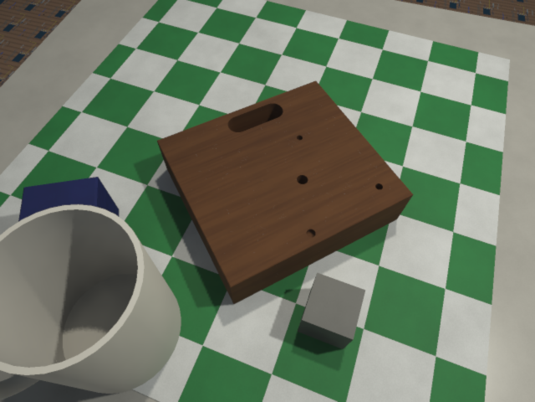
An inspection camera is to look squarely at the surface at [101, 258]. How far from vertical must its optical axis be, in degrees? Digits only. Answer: 90
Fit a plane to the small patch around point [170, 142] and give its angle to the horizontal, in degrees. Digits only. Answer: 0
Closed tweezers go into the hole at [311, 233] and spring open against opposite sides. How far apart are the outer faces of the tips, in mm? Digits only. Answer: 7
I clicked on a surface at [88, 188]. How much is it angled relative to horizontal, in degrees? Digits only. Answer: 0
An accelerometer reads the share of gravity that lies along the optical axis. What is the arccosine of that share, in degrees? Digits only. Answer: 31
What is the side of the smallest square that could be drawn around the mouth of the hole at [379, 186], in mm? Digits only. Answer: 6
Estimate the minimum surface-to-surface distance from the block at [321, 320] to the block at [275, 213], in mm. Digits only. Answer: 16
